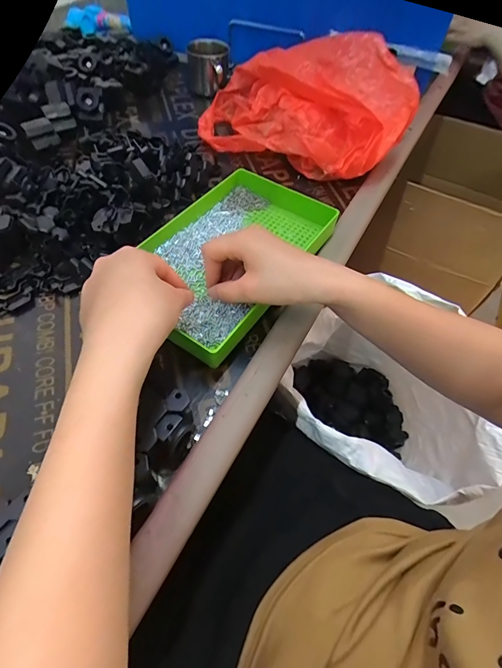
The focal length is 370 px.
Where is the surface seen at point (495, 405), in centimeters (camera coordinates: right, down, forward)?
(22.9, 6.6, 34.4)

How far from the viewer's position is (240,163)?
1.787 ft

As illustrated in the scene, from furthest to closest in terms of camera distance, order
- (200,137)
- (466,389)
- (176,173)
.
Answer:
(200,137) > (176,173) > (466,389)

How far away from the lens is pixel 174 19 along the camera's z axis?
70.4 centimetres

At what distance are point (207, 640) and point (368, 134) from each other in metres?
0.597

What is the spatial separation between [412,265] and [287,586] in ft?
2.488

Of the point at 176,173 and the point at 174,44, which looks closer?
the point at 176,173

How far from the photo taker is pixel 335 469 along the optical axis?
0.482m

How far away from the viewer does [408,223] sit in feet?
2.568

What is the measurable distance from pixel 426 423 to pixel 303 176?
1.740 feet

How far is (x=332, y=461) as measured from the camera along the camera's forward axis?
501mm

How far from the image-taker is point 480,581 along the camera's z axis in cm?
21.3

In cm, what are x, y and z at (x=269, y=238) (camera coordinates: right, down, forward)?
(1.6, -8.3, 32.3)

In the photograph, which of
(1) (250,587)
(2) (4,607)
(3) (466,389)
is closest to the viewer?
(2) (4,607)

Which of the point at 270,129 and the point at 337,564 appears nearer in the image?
the point at 337,564

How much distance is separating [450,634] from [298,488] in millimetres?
232

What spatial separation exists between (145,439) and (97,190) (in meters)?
0.304

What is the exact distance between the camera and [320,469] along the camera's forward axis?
466 millimetres

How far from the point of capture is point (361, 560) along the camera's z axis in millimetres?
306

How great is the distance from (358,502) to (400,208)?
58.5 cm

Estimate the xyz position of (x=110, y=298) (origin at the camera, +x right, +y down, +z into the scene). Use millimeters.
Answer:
(-93, -23, 243)

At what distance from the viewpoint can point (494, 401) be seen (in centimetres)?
34.4

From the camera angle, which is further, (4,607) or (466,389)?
(466,389)
